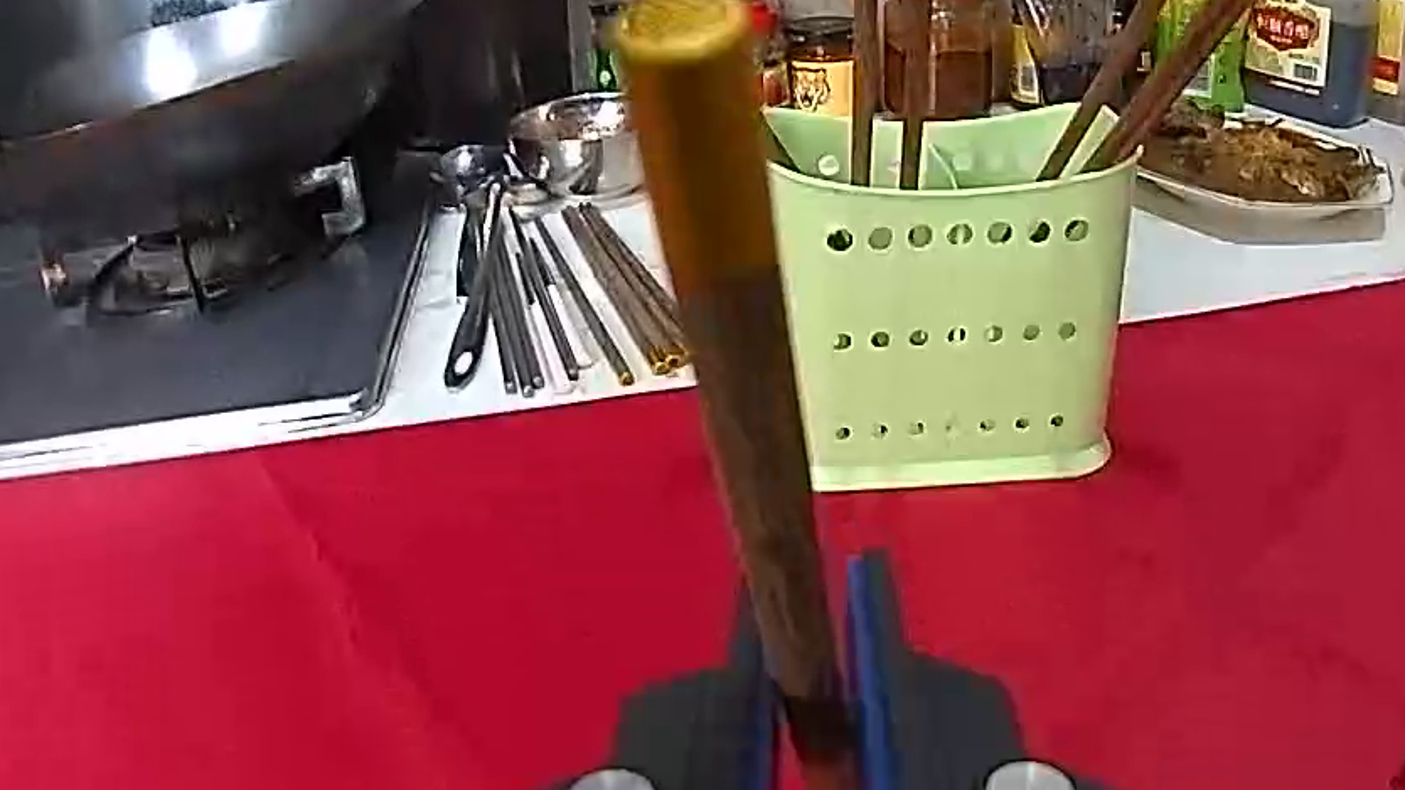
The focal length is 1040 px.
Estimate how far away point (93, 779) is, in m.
0.269
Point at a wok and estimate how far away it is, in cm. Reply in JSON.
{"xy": [147, 128], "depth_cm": 45.2}
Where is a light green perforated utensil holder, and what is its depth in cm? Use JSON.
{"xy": [952, 319], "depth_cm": 38.4}
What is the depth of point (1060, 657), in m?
0.327
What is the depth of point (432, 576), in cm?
37.0
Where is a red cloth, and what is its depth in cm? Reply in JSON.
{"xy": [44, 706], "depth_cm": 29.3}
